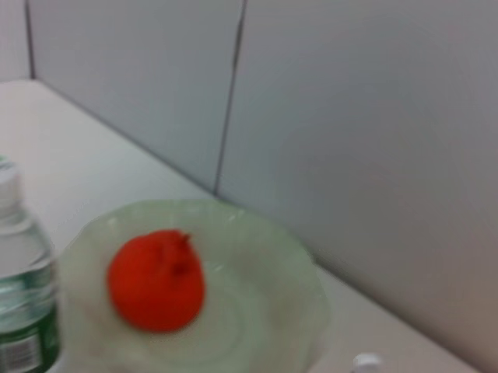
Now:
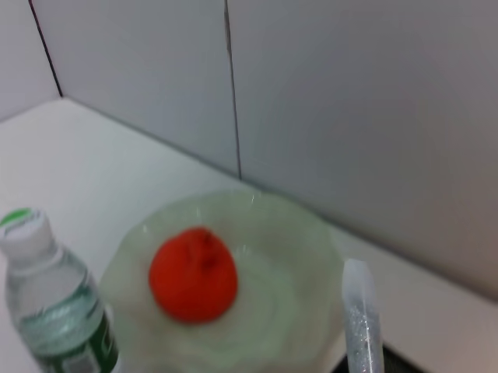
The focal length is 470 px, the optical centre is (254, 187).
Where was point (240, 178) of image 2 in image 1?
[214, 193]
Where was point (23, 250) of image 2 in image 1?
out of view
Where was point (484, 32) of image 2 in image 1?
out of view
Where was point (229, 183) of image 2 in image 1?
[203, 195]
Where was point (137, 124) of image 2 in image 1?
[112, 120]
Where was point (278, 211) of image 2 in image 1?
[257, 230]
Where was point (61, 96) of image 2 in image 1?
[33, 78]
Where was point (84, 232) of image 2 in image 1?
[36, 218]
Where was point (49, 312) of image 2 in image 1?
out of view
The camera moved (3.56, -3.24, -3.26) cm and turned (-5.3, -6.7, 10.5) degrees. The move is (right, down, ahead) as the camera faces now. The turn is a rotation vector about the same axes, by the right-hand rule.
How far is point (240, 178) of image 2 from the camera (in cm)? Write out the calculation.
In image 1: (214, 193)
Lens distortion: small
Without the rotation = (214, 193) rotated by (5.3, 6.7, -10.5) degrees = (267, 152)
Disparity in x = 267 - 240 = 27 px
Pixels from centre = 267 - 254 = 13 px
Depth = (focal length * move right - pixels from centre * move ahead) / disparity = (470 * 3.56 - 13 * (-3.26)) / 27 = (1673.2 - (-42.38)) / 27 = 1715.58 / 27 = 63.5 cm
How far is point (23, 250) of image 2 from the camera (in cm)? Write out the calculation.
In image 1: out of view, so can't triangulate
Depth by eye: about 29.4 cm
